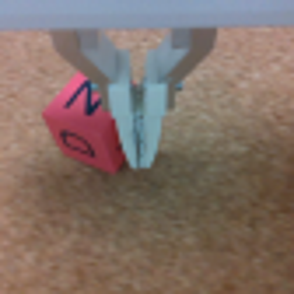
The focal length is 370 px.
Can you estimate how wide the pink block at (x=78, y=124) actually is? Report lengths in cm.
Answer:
4.6 centimeters.
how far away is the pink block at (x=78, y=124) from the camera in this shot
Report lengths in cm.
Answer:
16.6 centimeters.
